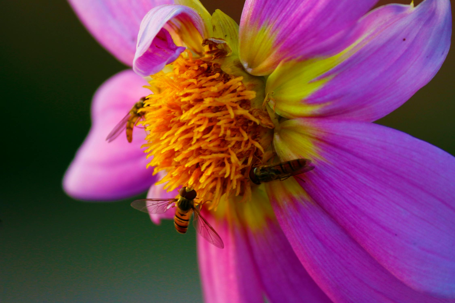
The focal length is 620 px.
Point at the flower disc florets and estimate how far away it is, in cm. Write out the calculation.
Location: (204, 130)
Opposite edges: (176, 60), (244, 199)
Size in the image = sqrt((244 - 176)**2 + (199 - 60)**2) = 155 px
True size ~ 2.4 cm
Depth = focal length * true size / size in the image = 620 * 2.4 / 155 = 9.6 cm
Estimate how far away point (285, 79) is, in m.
0.10
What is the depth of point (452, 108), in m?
0.14
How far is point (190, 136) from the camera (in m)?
0.10
